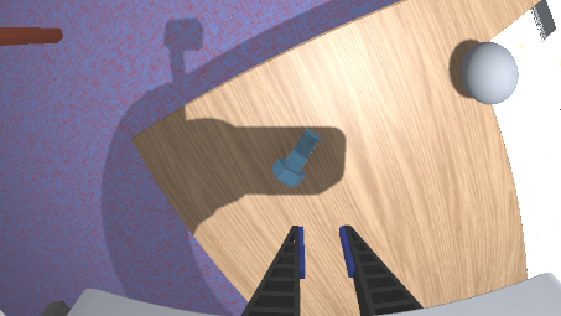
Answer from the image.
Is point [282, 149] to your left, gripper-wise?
yes
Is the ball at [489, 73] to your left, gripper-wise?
no
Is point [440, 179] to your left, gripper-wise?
no
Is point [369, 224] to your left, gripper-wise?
no
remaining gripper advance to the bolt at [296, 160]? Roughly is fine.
About 5 in, forward only.
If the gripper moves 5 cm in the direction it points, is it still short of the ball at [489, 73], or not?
yes
